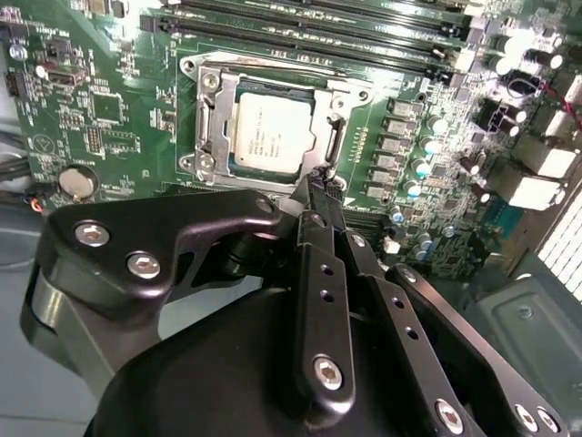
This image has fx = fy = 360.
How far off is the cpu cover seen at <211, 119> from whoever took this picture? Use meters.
0.197 m

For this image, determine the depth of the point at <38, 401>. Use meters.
0.151 m

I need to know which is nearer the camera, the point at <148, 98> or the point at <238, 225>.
the point at <238, 225>

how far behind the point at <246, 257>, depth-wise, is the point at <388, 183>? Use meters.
0.114 m

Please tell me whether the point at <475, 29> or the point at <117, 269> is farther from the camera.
the point at <475, 29>

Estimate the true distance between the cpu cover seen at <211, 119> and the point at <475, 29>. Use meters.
0.136 m

